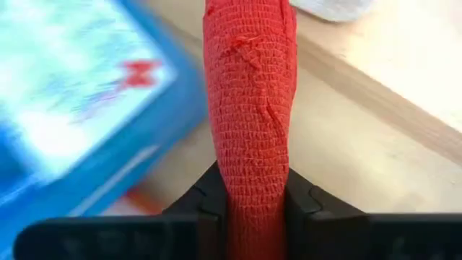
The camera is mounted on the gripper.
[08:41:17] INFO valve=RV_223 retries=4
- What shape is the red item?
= Long and roughly cylindrical
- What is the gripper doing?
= Holding a red textured object
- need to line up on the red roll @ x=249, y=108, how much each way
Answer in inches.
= 0.2 to the left, 1.4 up
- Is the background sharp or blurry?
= Blurry
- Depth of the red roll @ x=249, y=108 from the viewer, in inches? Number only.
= 2.9
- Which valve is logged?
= The logged valve is RV_223.
